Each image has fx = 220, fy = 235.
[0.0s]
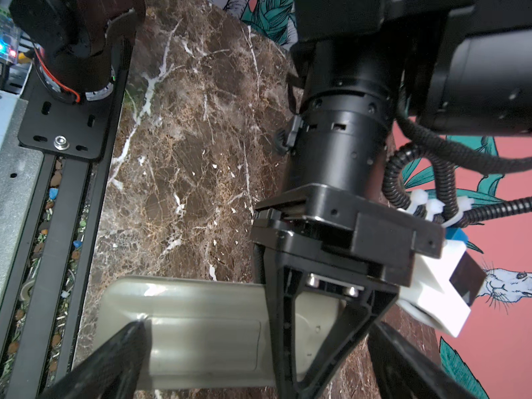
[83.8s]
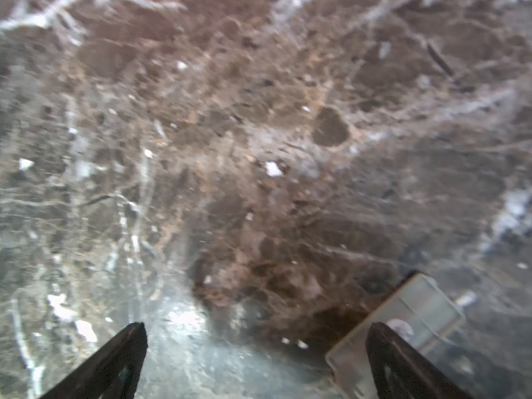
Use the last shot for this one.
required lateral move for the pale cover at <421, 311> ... right
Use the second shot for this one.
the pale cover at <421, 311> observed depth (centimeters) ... 10
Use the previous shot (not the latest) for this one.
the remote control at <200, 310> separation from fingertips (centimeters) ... 3
